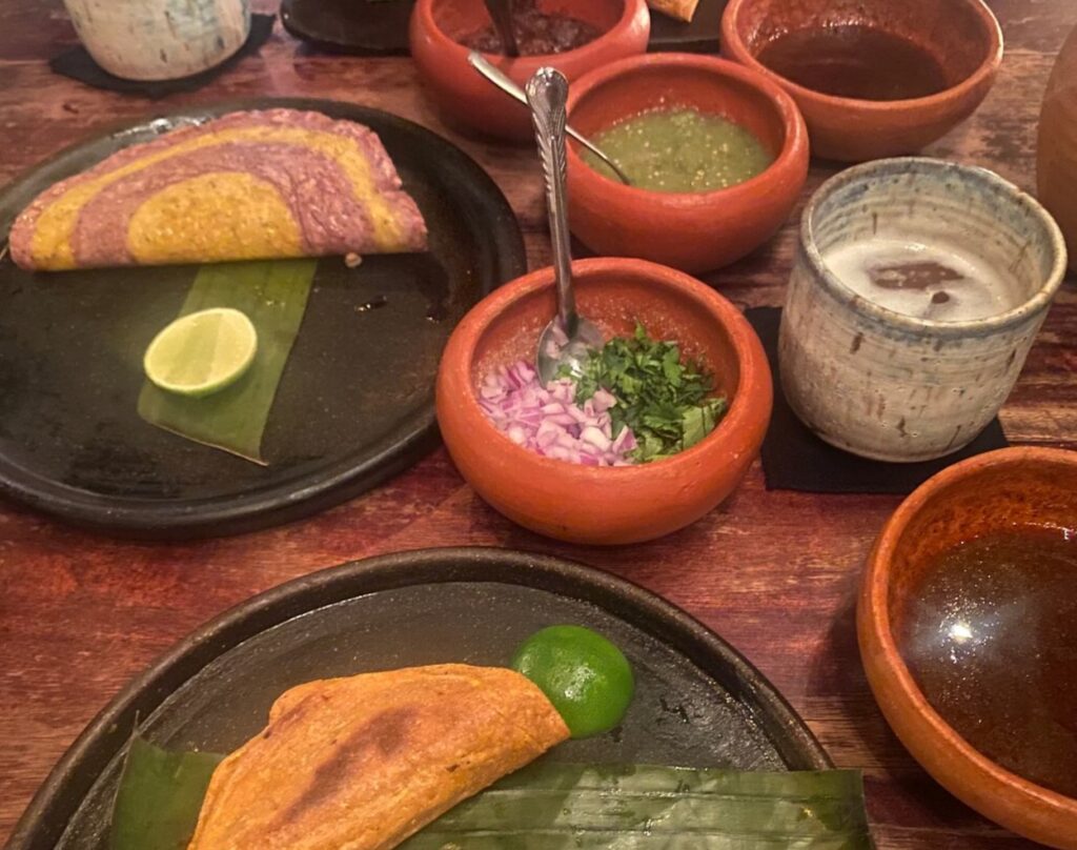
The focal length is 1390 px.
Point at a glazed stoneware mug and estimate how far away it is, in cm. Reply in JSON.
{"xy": [928, 337], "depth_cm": 43.7}
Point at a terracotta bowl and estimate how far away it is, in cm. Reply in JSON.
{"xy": [609, 487], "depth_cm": 44.4}
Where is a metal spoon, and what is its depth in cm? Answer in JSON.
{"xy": [550, 152], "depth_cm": 48.0}
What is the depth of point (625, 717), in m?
0.44
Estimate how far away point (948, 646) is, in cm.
42.7
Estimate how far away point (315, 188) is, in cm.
58.2
